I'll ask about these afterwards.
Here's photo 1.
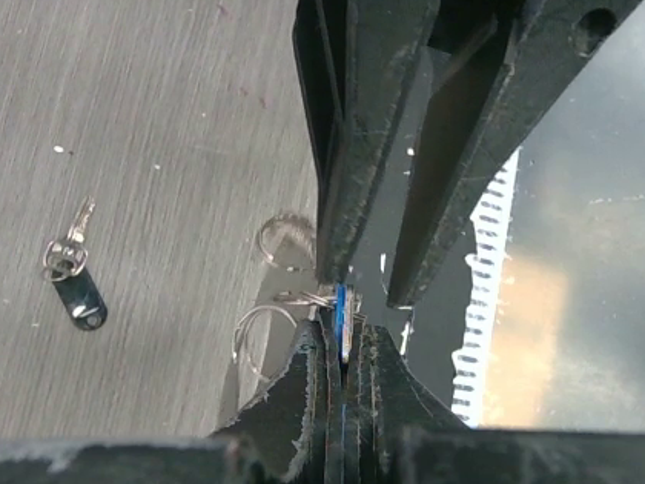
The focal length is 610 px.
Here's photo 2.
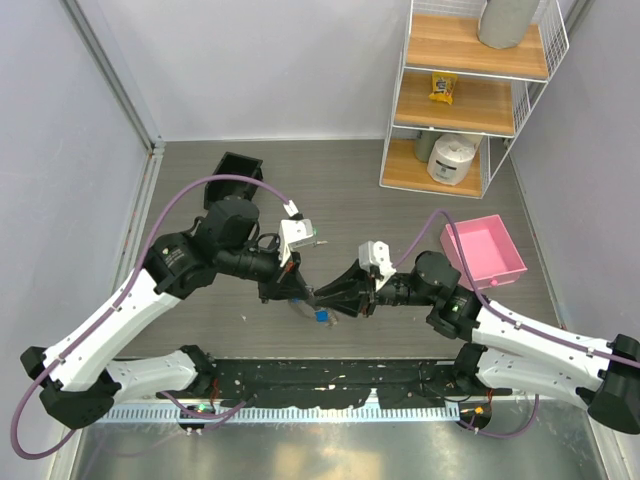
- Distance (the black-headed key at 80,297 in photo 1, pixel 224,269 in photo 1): 9.2 cm.
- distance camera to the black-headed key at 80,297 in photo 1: 39.1 cm.
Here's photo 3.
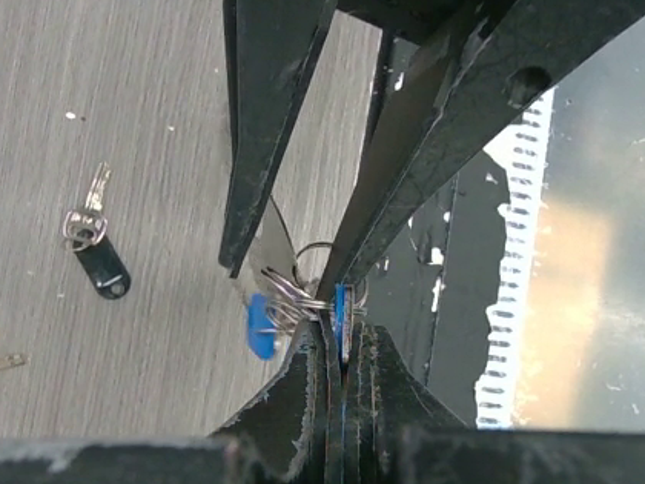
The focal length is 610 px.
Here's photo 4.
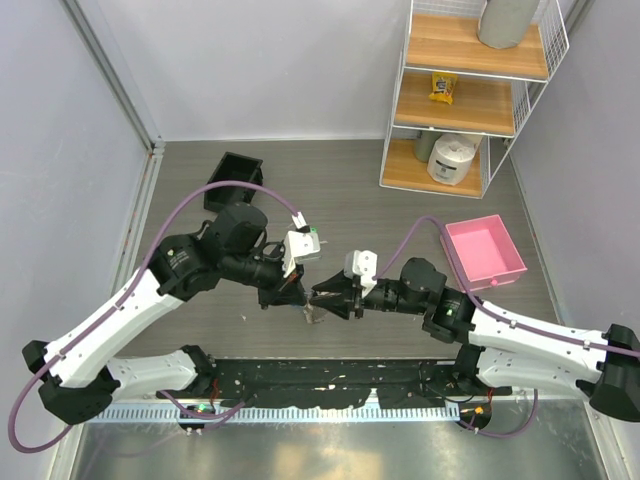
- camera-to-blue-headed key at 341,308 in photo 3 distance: 14.4 cm.
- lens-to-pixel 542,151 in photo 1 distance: 48.5 cm.
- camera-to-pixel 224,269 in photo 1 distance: 41.7 cm.
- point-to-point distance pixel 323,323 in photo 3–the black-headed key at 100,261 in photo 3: 28.9 cm.
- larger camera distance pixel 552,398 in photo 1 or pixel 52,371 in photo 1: Pixel 552,398 in photo 1.
